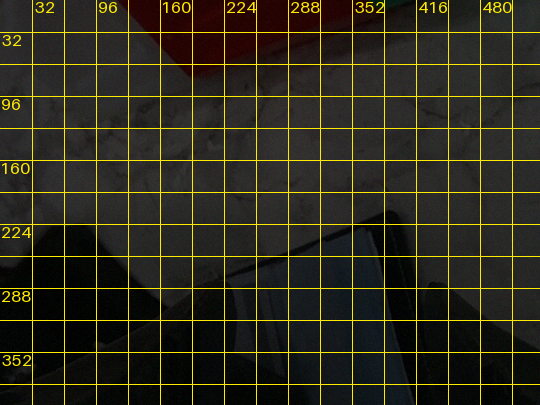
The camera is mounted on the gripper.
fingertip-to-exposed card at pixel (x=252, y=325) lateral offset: left 0.04 m
